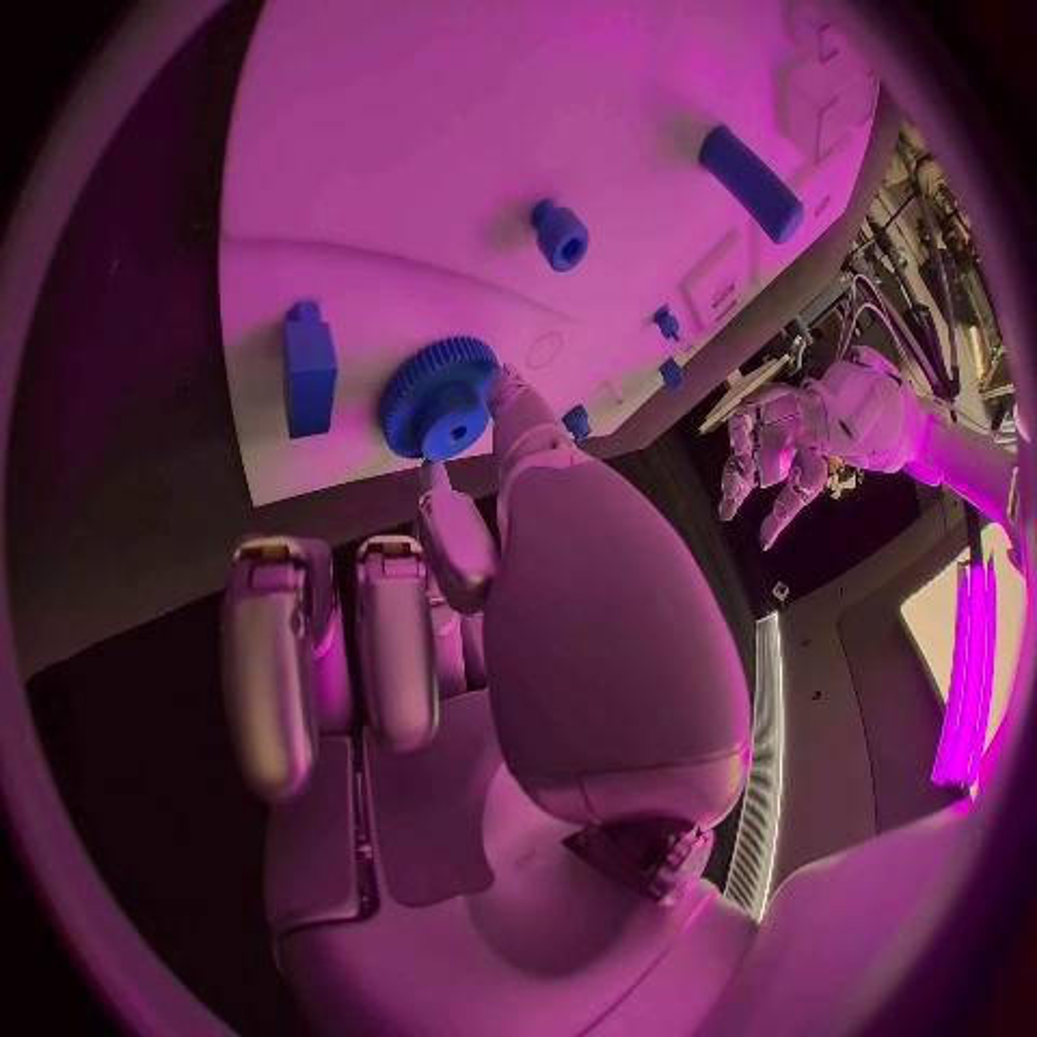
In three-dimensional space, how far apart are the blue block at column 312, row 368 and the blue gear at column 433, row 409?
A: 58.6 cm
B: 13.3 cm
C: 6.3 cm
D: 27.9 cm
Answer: C
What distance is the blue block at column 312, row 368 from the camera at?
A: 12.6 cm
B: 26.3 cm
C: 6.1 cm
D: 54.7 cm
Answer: C
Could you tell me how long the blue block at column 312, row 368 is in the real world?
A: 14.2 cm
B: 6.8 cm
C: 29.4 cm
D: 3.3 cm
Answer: D
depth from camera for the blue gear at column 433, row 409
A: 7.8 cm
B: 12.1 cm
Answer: B
